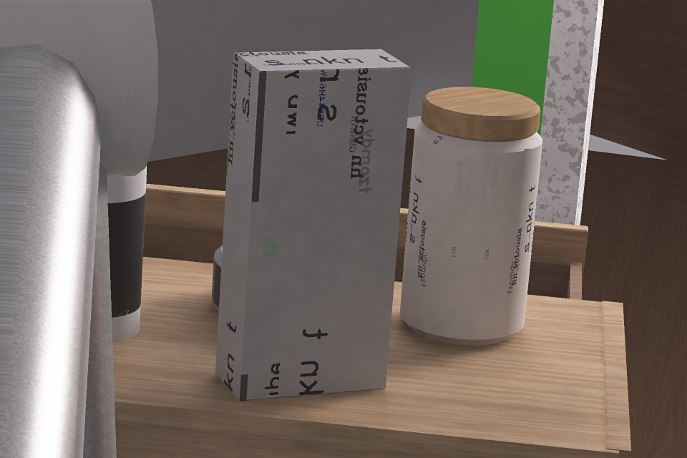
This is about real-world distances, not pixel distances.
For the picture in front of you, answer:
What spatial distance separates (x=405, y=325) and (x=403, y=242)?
27.1 cm

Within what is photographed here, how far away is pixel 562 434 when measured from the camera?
1198 millimetres

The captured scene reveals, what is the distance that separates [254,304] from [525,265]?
0.19 m

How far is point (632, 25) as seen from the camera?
586.0cm

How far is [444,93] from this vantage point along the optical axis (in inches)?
51.64

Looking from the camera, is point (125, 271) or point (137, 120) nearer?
point (137, 120)

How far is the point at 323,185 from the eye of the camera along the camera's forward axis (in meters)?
1.19

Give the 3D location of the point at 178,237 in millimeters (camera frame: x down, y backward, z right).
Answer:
(6, -1611, -117)

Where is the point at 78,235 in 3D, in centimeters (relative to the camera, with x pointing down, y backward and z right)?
(0.3, -94.2, -10.9)

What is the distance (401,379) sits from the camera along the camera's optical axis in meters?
1.26

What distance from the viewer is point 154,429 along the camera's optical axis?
47.25 inches

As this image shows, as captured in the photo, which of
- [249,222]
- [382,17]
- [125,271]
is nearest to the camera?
[249,222]

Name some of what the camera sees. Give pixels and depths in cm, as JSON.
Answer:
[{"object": "jar", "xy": [471, 215], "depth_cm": 128.3}]

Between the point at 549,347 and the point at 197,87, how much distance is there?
4.26 meters

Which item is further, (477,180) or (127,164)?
(477,180)

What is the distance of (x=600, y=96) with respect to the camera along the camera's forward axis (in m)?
5.98

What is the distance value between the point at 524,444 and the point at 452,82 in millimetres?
4984

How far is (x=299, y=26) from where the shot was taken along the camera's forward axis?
5.71 m
